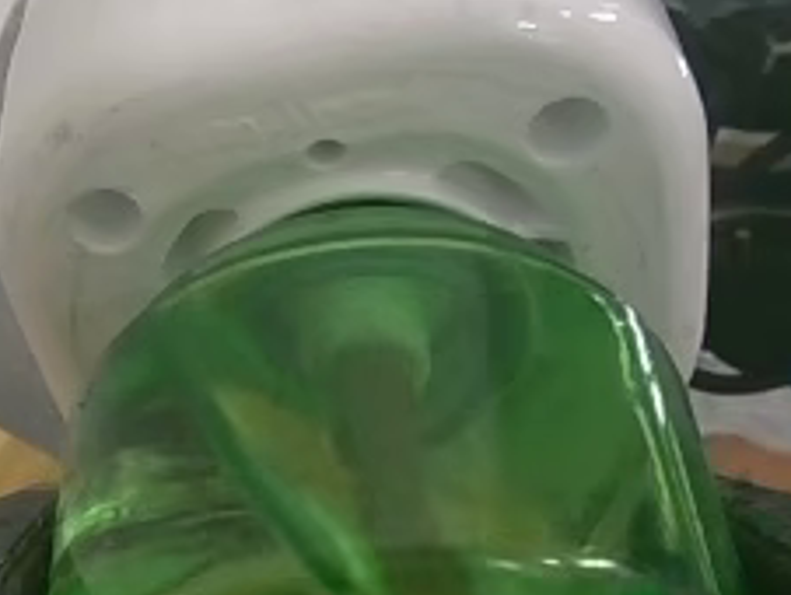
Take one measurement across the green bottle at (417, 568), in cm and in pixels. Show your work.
Real span ≈ 3.8 cm
Edges: (54, 568), (733, 568)
Span in the image = 733 - 54 = 679 px
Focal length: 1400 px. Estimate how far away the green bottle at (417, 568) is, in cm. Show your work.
Distance = focal length · real span / span in the image = 1400 · 3.8 / 679 = 7.8 cm
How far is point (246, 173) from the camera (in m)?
0.093
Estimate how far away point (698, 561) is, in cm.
7.5
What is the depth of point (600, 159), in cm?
9.6
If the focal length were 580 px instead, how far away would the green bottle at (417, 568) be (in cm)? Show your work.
Distance = focal length · real span / span in the image = 580 · 3.8 / 679 = 3.2 cm
